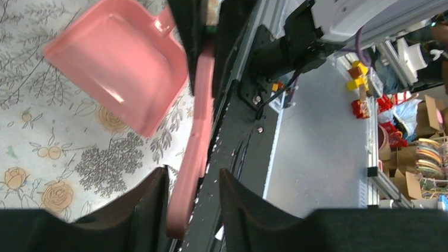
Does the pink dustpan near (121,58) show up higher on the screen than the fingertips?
Yes
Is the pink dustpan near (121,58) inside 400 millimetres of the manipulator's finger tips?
Yes
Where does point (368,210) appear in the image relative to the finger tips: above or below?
Below
